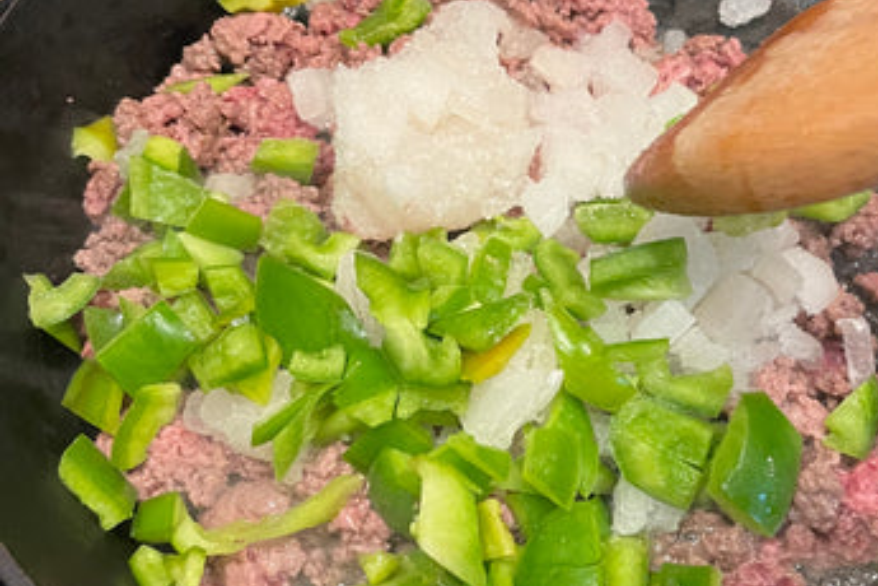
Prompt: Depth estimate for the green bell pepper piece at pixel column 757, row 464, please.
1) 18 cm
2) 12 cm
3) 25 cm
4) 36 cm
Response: 4) 36 cm

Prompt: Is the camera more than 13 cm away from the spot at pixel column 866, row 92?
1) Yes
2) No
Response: 1) Yes

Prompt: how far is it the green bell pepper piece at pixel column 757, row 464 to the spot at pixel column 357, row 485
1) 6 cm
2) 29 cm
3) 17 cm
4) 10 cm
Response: 4) 10 cm

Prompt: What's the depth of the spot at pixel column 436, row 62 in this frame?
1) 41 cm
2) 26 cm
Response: 1) 41 cm

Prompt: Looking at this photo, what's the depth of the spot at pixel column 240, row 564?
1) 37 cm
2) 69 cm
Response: 1) 37 cm

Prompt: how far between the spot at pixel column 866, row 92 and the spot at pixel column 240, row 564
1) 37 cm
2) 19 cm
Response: 2) 19 cm

